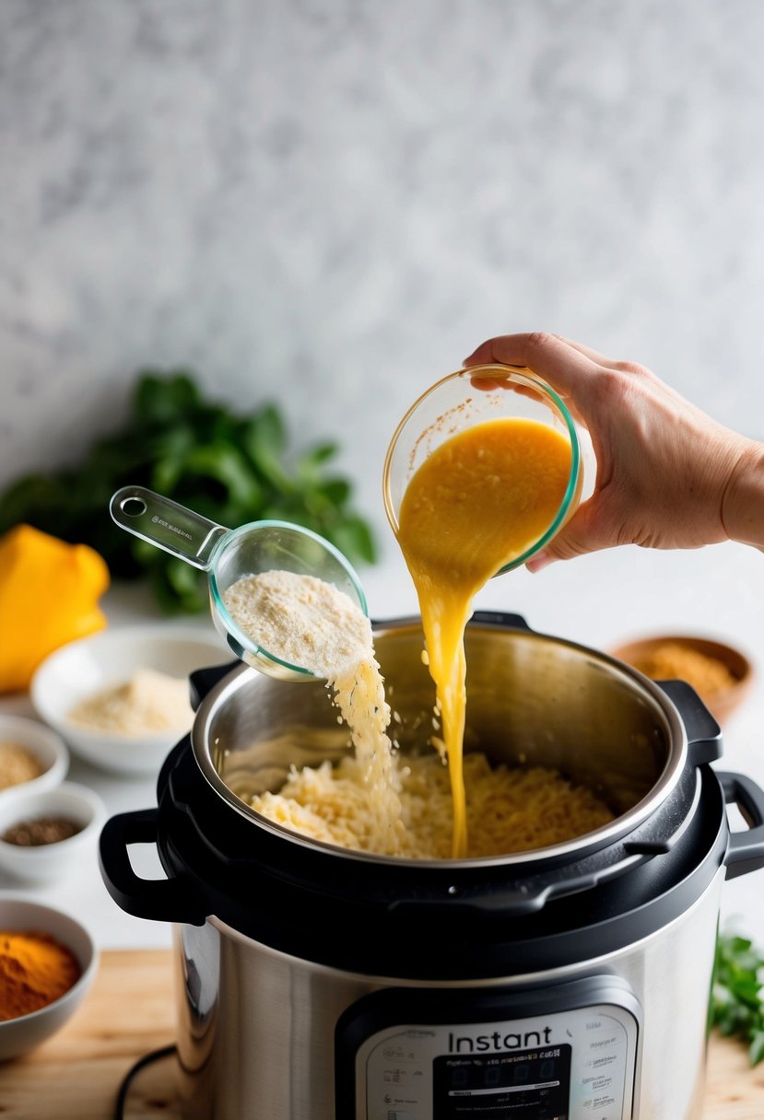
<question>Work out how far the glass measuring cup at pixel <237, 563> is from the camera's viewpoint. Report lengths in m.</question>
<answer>0.843m.</answer>
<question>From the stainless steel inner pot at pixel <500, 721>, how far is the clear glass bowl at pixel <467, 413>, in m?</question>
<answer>0.192m.</answer>
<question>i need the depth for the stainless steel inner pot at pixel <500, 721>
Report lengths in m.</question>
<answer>0.933m.</answer>
